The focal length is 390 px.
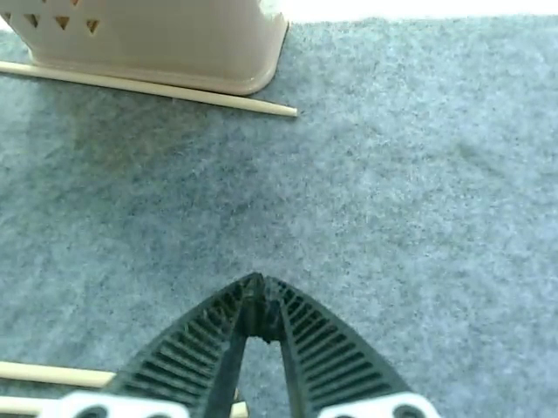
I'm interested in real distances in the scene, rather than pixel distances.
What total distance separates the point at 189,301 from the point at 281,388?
51mm

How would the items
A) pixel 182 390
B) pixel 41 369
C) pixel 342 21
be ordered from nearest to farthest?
pixel 182 390 < pixel 41 369 < pixel 342 21

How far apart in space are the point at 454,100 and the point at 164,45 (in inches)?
5.87

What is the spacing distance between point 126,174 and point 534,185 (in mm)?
193

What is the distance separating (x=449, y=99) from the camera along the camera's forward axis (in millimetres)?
204

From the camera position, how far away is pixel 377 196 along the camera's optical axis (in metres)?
0.18

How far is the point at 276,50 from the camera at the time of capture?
0.711 feet

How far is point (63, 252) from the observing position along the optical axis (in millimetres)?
177

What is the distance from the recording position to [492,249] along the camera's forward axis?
0.17m

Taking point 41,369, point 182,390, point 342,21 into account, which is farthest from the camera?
point 342,21

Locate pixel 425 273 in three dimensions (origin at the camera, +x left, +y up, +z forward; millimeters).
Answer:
(-58, -27, 167)

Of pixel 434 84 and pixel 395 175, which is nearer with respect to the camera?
pixel 395 175

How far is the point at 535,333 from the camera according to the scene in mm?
155

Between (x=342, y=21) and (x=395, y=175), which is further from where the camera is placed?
(x=342, y=21)

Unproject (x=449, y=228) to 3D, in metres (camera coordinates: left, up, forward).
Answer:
(-0.071, -0.009, 0.175)

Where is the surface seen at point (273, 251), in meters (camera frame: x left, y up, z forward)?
(0.007, -0.019, 0.174)

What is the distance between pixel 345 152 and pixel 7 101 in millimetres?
187

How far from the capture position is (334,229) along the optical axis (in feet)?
0.58

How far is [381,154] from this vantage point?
19.2 centimetres

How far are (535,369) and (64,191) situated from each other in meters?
0.22

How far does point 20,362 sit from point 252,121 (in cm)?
14.7

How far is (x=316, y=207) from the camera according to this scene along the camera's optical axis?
0.18 m

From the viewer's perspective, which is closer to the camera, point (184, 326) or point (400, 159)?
point (184, 326)
